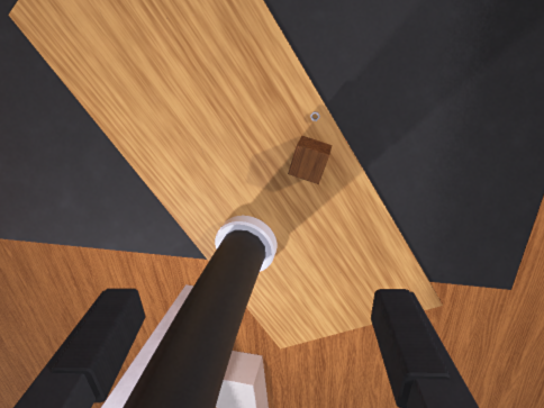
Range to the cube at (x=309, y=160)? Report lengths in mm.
366 millimeters.
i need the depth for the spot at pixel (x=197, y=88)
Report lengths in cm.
39.8 centimeters.
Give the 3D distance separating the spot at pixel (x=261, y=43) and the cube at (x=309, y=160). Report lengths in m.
0.139 meters.
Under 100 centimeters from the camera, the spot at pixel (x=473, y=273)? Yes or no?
Yes.
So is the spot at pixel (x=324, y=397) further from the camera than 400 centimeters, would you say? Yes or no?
No.
